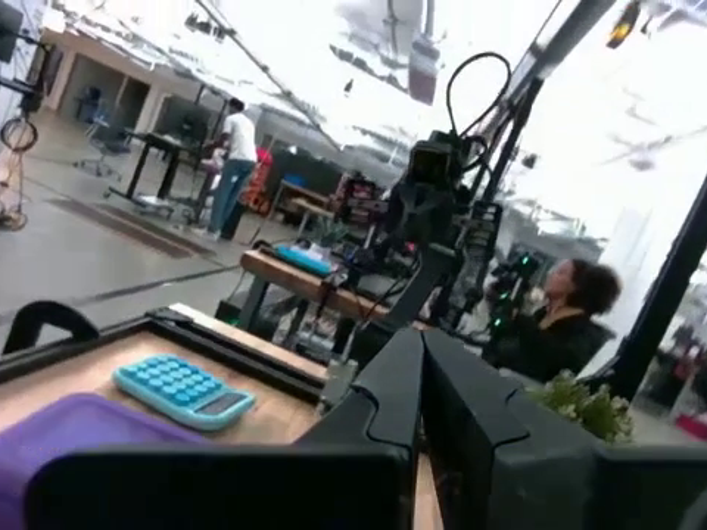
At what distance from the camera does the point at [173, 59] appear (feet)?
19 ft

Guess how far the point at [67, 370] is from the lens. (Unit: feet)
2 ft

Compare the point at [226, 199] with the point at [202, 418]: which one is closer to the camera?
The point at [202, 418]

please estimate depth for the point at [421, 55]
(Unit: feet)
18 ft

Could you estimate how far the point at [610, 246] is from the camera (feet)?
16 ft

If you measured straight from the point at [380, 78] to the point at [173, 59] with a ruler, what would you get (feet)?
8 ft

